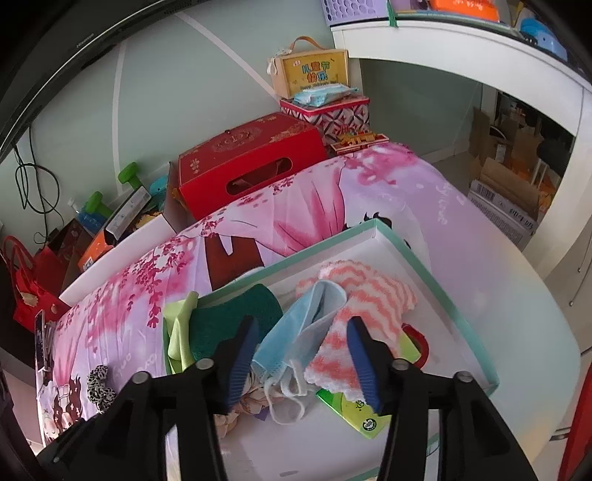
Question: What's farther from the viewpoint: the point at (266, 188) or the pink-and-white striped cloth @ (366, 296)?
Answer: point at (266, 188)

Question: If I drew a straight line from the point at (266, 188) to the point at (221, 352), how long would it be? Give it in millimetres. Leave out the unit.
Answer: 365

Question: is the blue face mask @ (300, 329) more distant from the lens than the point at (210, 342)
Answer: No.

